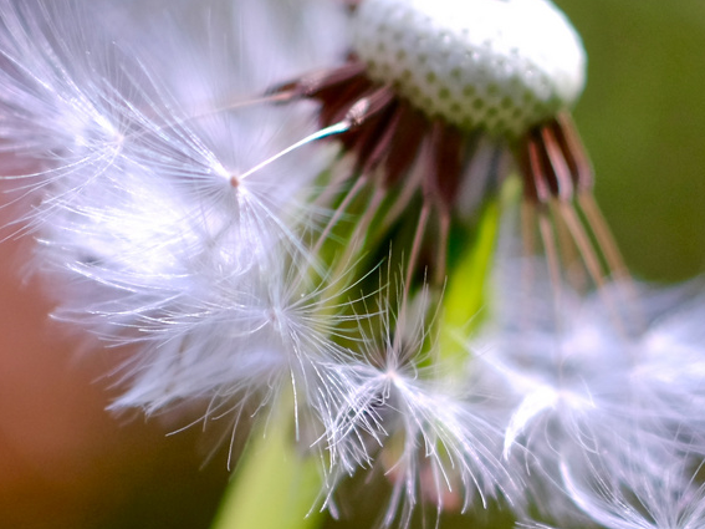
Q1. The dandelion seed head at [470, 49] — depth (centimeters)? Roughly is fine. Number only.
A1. 6

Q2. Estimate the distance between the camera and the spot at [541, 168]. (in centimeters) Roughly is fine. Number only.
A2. 7

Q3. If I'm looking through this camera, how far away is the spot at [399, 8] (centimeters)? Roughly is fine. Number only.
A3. 6

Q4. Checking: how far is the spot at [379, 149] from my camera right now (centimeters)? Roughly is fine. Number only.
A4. 6

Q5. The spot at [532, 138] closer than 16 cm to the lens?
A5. Yes.

